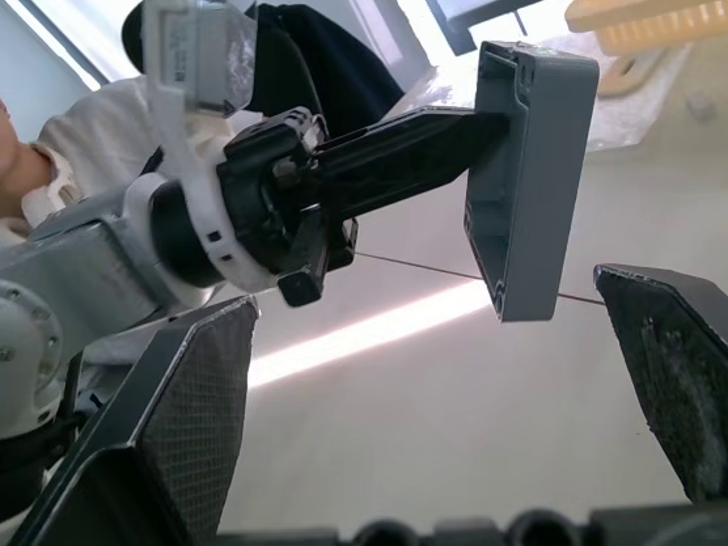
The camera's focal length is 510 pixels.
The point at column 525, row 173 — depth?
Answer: Roughly 15.2 centimeters
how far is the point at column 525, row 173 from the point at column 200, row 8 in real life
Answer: Roughly 10.9 centimeters
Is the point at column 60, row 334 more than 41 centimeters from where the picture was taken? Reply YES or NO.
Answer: NO
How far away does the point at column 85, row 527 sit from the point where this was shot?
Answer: Roughly 5.8 centimeters
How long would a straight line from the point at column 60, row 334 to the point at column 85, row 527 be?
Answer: Roughly 16.2 centimeters
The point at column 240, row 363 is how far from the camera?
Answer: Roughly 9.7 centimeters
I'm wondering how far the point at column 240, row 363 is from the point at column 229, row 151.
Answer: Roughly 10.2 centimeters
